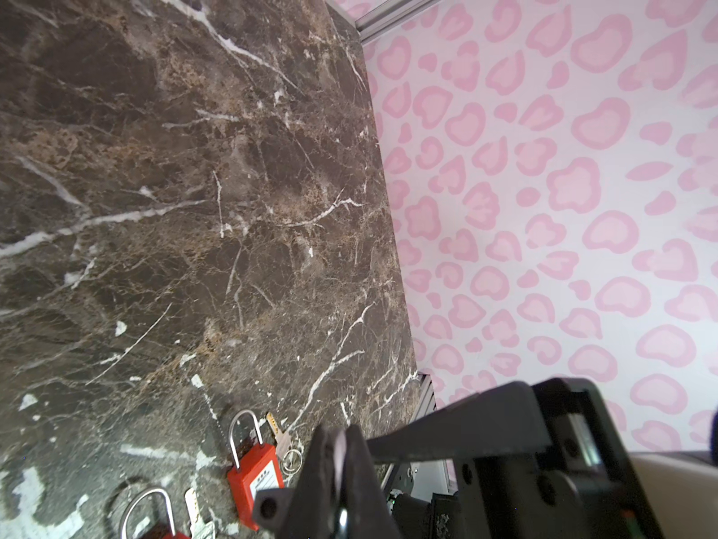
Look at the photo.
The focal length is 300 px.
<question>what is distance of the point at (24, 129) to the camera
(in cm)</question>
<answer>Depth: 15.1 cm.</answer>
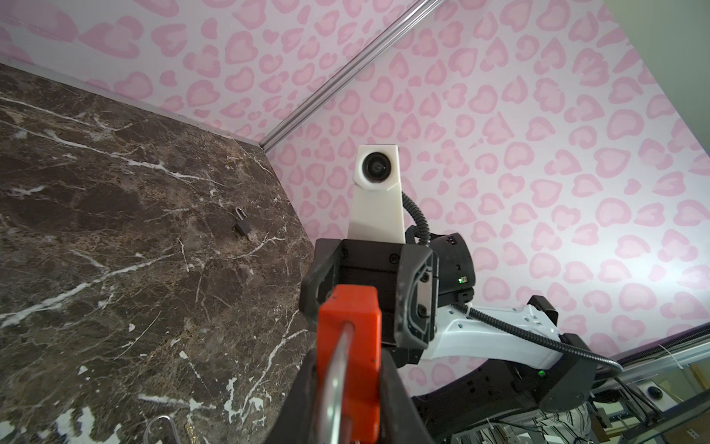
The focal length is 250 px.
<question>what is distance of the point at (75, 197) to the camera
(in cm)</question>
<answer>Depth: 30.4 cm.</answer>
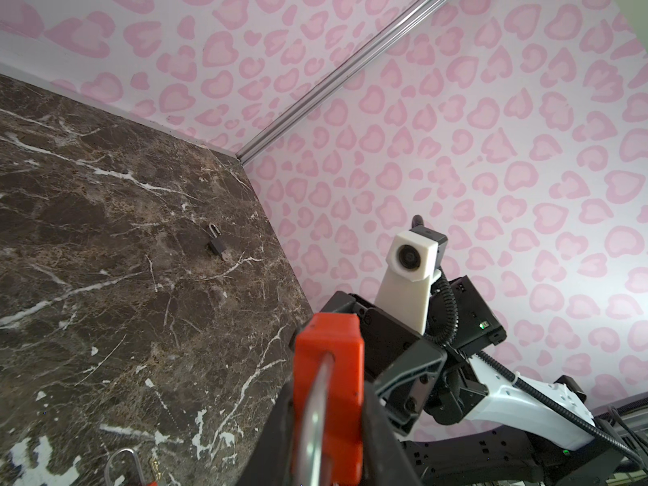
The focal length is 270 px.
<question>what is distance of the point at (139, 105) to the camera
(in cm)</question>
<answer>Depth: 52.7 cm.</answer>
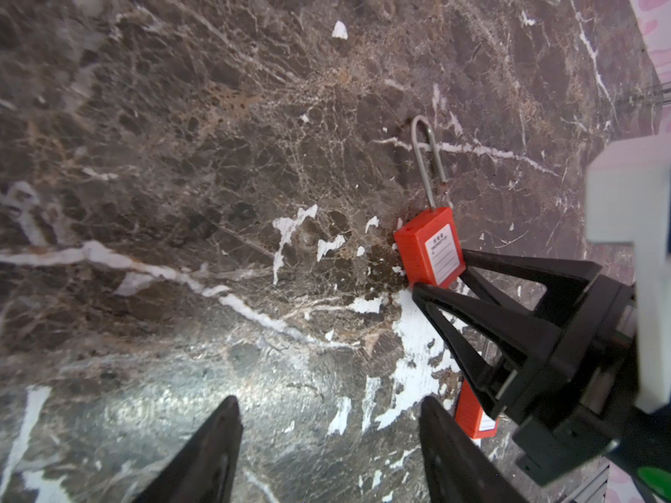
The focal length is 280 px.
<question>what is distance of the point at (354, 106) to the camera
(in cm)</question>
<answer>Depth: 16.5 cm.</answer>
